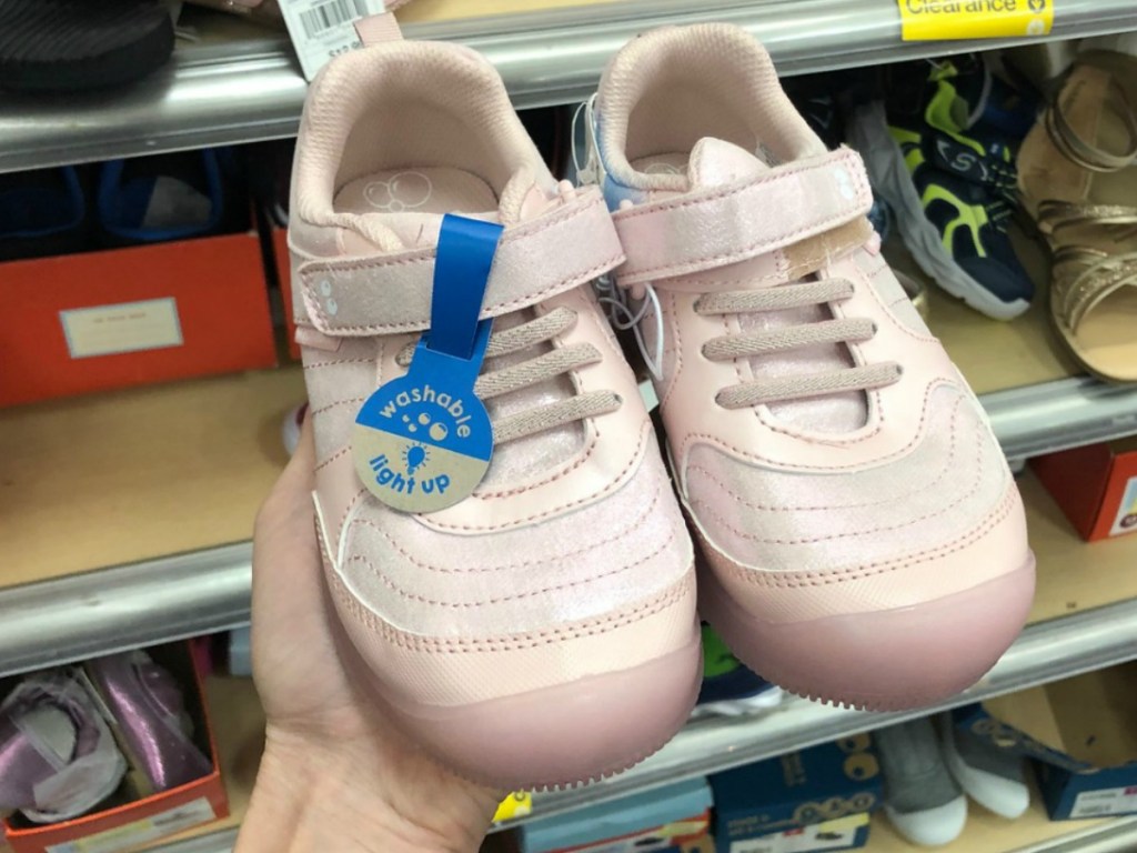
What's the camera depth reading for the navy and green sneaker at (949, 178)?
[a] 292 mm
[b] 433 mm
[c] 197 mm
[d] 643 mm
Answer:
[d] 643 mm
